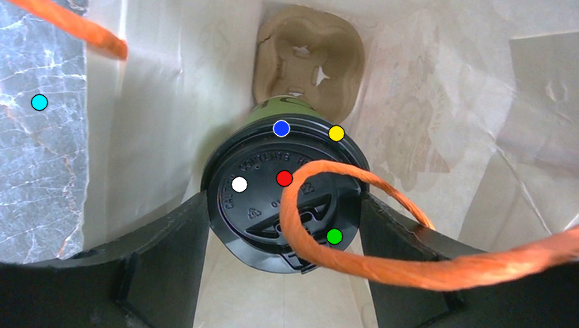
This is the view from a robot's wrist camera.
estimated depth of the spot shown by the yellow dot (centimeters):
13.6
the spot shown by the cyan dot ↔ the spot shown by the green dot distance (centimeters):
22.9
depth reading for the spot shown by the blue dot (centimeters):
13.5
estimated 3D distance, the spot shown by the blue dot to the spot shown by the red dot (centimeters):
2.4
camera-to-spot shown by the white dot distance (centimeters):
14.0
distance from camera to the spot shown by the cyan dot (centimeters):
21.2
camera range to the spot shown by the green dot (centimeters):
14.9
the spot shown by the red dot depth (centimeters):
13.9
